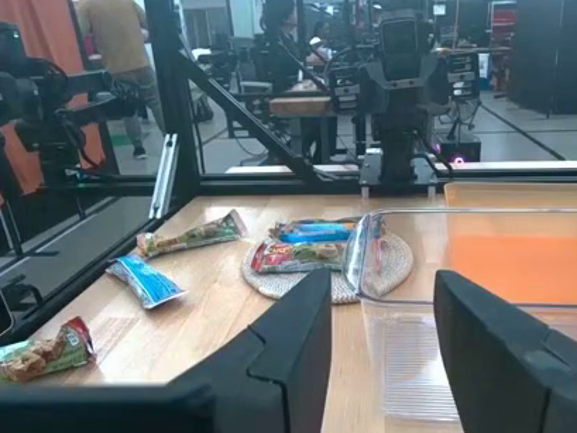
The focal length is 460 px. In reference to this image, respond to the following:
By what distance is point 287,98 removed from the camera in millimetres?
1941

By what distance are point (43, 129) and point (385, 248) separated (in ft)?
2.021

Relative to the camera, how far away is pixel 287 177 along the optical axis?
78.1 centimetres

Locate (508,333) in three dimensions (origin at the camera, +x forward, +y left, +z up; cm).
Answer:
(6.9, -3.6, -1.9)

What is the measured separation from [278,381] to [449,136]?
2697 millimetres

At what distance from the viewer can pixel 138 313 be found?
1.479ft

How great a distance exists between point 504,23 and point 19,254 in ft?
15.736

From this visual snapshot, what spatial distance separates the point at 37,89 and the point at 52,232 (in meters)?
2.432

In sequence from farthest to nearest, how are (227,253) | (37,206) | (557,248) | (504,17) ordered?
(504,17) > (37,206) > (227,253) > (557,248)

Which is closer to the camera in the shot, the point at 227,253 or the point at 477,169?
the point at 227,253

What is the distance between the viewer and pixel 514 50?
471.9cm

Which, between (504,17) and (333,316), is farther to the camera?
(504,17)

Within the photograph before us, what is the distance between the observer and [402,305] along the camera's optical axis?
247 mm

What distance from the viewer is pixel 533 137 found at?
383.0 centimetres

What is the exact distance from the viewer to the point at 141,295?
0.462m

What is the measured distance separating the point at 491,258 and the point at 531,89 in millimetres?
5104

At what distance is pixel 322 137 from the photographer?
200.7 cm

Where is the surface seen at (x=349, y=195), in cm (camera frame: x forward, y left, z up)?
(73.2, -10.1, 3.4)

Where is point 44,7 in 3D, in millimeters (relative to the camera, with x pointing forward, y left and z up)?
(2851, 1415, 1226)

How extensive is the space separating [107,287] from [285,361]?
49.1cm

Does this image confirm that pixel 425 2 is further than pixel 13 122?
No

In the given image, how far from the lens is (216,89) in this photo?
28.37 inches

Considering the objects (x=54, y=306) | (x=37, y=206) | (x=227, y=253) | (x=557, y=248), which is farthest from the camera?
(x=37, y=206)
